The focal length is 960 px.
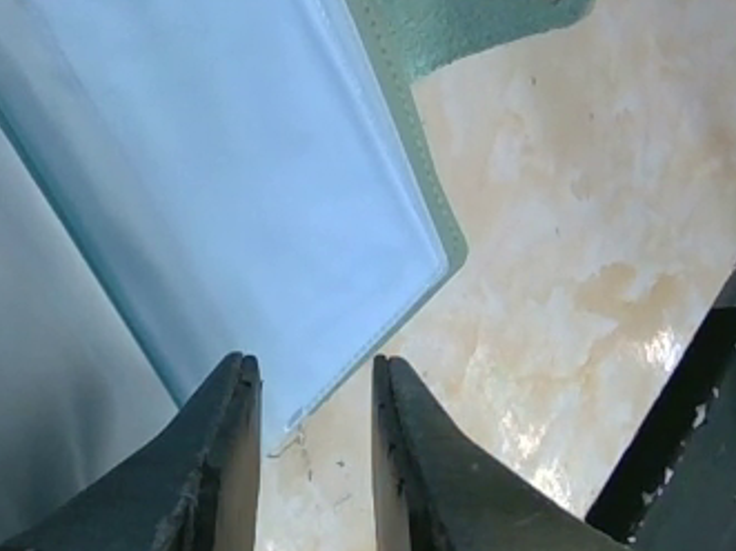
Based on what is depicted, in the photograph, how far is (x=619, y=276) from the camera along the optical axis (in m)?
0.274

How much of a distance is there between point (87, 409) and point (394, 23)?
4.22 inches

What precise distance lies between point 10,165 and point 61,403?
0.120ft

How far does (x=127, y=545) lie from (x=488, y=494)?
0.034 m

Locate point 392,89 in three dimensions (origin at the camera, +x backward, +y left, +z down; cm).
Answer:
(-20.4, -0.5, -3.9)

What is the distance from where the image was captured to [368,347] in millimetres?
191

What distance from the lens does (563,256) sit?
256 millimetres

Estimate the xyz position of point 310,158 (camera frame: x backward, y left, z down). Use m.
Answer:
(-0.180, 0.011, -0.022)

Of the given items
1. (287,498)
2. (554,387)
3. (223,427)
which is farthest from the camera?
(554,387)

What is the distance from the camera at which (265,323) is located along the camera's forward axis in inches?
6.88

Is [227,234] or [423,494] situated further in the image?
[227,234]

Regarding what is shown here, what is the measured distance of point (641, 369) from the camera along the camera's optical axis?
283 millimetres

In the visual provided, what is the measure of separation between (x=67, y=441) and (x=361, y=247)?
0.231 ft

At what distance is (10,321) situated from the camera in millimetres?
137

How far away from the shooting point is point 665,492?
29.1 cm

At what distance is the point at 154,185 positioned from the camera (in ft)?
0.519

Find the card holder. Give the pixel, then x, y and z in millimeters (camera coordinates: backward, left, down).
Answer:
(25,167), at (-143, 52, -16)

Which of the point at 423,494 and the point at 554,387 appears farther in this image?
the point at 554,387
